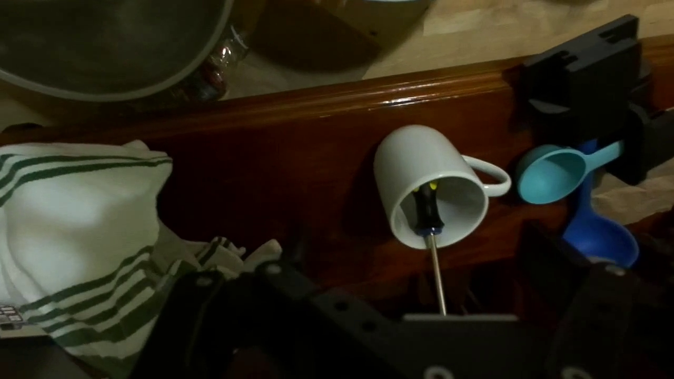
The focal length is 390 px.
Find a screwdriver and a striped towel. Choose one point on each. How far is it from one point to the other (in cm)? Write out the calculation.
Screwdriver: at (428, 210), depth: about 33.3 cm
Striped towel: at (89, 210), depth: about 27.8 cm
Difference in the image plane: about 25.6 cm
Depth difference = 33.3 - 27.8 = 5.5 cm
Distance = sqrt(difference in the image plane^2 + depth difference^2) = sqrt(25.6^2 + 5.5^2) = 26.2 cm
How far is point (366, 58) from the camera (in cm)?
48.7
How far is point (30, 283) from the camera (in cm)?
29.4
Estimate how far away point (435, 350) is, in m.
0.076
